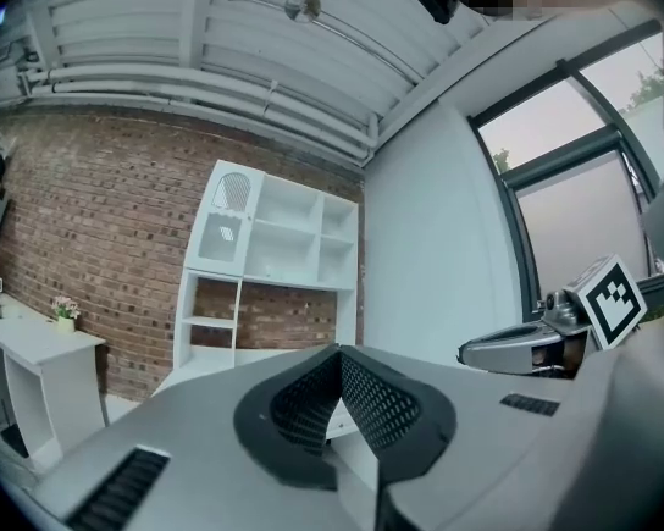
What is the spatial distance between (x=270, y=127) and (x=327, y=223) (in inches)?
38.88

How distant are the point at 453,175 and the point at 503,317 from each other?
0.92m

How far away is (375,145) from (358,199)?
1.829ft

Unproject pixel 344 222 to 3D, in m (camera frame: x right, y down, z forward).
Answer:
(0.101, -0.343, 1.443)

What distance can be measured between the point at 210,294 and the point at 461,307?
1518 mm

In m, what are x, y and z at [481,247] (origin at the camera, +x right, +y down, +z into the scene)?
(0.809, -0.088, 0.821)

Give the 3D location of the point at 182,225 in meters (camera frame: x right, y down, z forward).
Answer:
(-1.019, -0.256, 1.052)

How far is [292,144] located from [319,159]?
30.1 cm

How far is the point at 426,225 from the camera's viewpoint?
1.16m

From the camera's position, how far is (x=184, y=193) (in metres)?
1.07

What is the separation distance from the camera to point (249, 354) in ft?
3.56

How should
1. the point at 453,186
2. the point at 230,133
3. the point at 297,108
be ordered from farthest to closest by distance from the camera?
the point at 230,133 > the point at 297,108 > the point at 453,186

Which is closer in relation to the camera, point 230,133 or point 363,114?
point 230,133

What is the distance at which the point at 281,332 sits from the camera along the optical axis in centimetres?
127.3

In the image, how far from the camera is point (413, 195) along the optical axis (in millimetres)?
1286

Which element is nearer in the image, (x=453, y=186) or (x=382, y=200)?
(x=453, y=186)

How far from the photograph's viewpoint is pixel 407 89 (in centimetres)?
117.0

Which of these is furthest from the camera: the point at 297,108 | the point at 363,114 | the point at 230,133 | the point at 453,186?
the point at 363,114

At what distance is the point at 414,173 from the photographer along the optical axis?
50.80 inches

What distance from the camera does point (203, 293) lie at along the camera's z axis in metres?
1.06

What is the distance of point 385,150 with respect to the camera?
1.63m

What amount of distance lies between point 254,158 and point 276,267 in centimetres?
96.6
